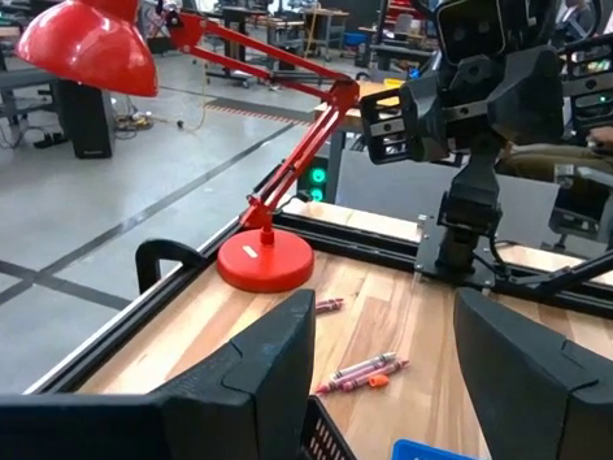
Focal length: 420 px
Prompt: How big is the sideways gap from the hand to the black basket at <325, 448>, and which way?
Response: left by 3 centimetres

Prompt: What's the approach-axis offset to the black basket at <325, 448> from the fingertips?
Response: 19 centimetres

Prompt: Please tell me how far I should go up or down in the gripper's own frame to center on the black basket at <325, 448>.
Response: down by 25 centimetres

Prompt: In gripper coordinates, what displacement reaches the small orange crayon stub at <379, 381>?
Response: right by 2 centimetres, then down by 26 centimetres, then forward by 30 centimetres

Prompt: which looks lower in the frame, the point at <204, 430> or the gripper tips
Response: the point at <204, 430>

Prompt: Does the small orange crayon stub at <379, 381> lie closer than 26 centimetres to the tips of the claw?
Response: no

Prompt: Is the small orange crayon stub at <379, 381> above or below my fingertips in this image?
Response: below

